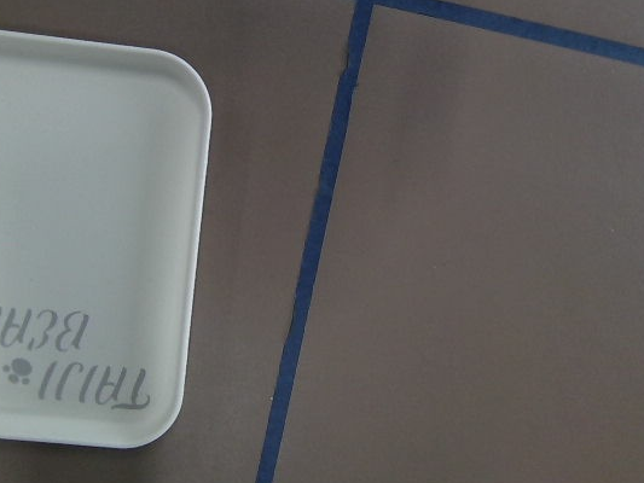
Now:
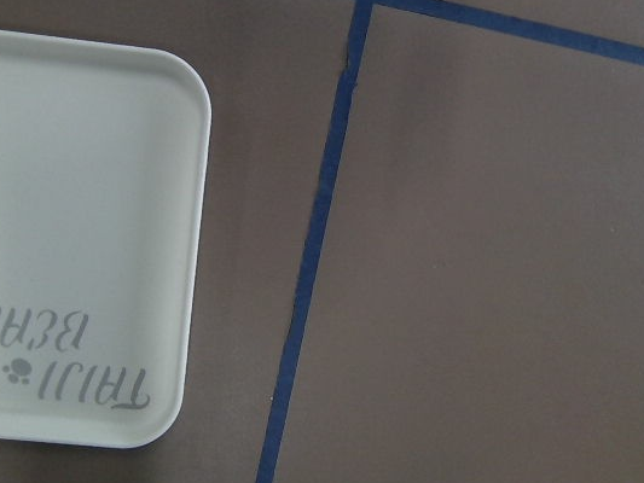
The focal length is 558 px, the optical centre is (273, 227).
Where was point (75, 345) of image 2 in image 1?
[75, 345]
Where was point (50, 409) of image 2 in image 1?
[50, 409]
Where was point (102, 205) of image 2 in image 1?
[102, 206]
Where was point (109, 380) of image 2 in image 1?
[109, 381]
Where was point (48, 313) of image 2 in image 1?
[49, 313]
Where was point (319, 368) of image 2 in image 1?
[319, 369]
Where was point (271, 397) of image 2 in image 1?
[271, 398]
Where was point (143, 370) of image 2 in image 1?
[143, 370]
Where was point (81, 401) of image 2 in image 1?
[81, 401]
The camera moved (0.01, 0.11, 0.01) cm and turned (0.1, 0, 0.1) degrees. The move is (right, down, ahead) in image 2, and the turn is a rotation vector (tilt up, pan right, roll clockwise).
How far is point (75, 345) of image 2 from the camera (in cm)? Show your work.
Match in image 1: (75, 345)
Lens distortion: small
Corrected for the turn = (75, 345) rotated by (-0.1, 0, -0.1) degrees = (75, 346)
Parallax in y = 346 - 345 = 1 px, too small to triangulate
Depth by eye ≈ 32.3 cm
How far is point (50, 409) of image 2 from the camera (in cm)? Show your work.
Match in image 1: (50, 409)
Lens distortion: small
Corrected for the turn = (50, 409) rotated by (-0.1, 0, -0.1) degrees = (50, 410)
Parallax in y = 410 - 409 = 1 px, too small to triangulate
Depth by eye ≈ 32.6 cm
